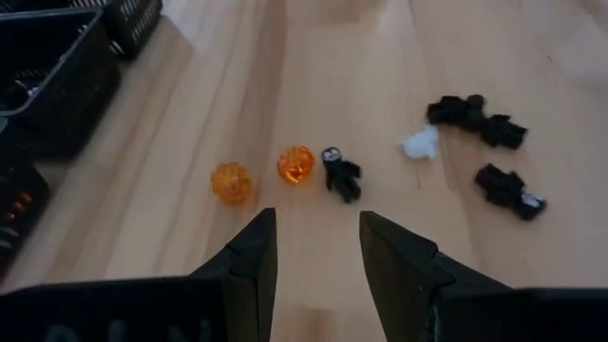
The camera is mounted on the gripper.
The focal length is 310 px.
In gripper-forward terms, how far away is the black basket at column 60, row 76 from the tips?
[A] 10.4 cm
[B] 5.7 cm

[A]

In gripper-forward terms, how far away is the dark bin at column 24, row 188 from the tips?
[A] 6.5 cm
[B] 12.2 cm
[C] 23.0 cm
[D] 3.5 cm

[A]

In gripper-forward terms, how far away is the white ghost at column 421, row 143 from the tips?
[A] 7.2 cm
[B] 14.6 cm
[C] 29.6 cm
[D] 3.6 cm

[A]

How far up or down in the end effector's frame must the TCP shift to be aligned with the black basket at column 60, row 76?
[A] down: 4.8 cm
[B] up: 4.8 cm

[B]

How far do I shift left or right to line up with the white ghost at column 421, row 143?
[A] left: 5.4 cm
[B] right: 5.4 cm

[B]

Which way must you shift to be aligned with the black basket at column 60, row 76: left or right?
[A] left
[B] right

[A]

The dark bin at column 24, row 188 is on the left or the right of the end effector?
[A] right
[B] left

[B]

